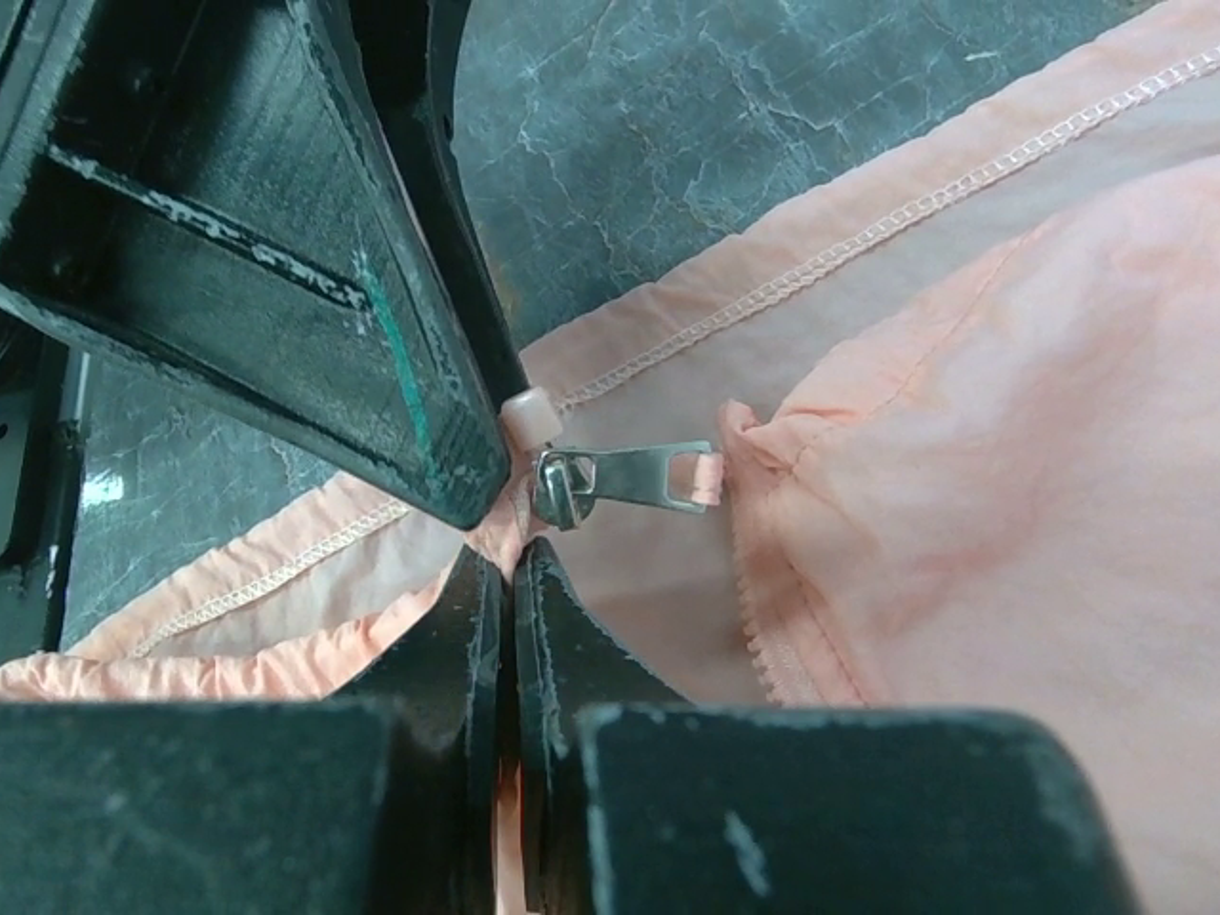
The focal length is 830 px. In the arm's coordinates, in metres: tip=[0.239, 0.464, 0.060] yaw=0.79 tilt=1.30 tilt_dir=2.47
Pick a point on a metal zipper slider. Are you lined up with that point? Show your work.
Metal zipper slider: at (622, 475)
Spot straight below the gripper: (511, 553)
Error right in the image ~ 0.023 m
Error up in the image ~ 0.009 m
Image right, in the arm's axes = (cos(yaw), sin(yaw)) = (cos(0.79), sin(0.79)) = (0.704, 0.710)
Image up, in the arm's axes = (-sin(yaw), cos(yaw)) = (-0.710, 0.704)
Move = error right * image right + error up * image up = 0.023 * (0.704, 0.710) + 0.009 * (-0.710, 0.704) = (0.010, 0.023) m
New position = tip + move = (0.239, 0.464) + (0.010, 0.023) = (0.249, 0.487) m
Distance to move = sqrt(0.010**2 + 0.023**2) = 0.025 m
Lined up (within 0.02 m)? 0.025 >= 0.02, so no
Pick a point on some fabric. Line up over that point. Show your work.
Fabric: at (1015, 532)
Spot straight below the gripper: (511, 553)
Error right in the image ~ 0.087 m
Error up in the image ~ 0.005 m
Image right, in the arm's axes = (cos(yaw), sin(yaw)) = (cos(0.79), sin(0.79)) = (0.704, 0.710)
Image up, in the arm's axes = (-sin(yaw), cos(yaw)) = (-0.710, 0.704)
Move = error right * image right + error up * image up = 0.087 * (0.704, 0.710) + 0.005 * (-0.710, 0.704) = (0.058, 0.065) m
New position = tip + move = (0.239, 0.464) + (0.058, 0.065) = (0.297, 0.529) m
Distance to move = sqrt(0.058**2 + 0.065**2) = 0.087 m
Already lined up (within 0.02 m)? 0.087 >= 0.02, so no
